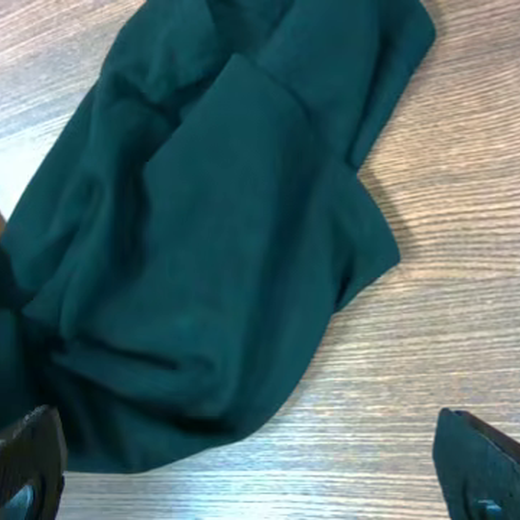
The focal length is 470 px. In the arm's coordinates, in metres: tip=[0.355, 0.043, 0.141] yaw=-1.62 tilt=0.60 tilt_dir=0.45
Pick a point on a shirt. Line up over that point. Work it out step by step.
Shirt: pixel (163, 244)
Where the gripper would land: (353, 354)
Error right in the picture ≈ -0.105 m
Error up in the picture ≈ 0.058 m
Picture right, in the arm's axes = (cos(yaw), sin(yaw)) = (cos(-1.62), sin(-1.62)) = (-0.049, -0.999)
Picture up, in the arm's axes = (-sin(yaw), cos(yaw)) = (0.999, -0.049)
Move = error right × picture right + error up × picture up = -0.105 × (-0.049, -0.999) + 0.058 × (0.999, -0.049) = (0.063, 0.102) m
Target = tip + move = (0.355, 0.043) + (0.063, 0.102) = (0.418, 0.145) m
Length of the move = √(0.063² + 0.102²) = 0.120 m
Already lined up (within 0.02 m)? 0.120 ≥ 0.02, so no
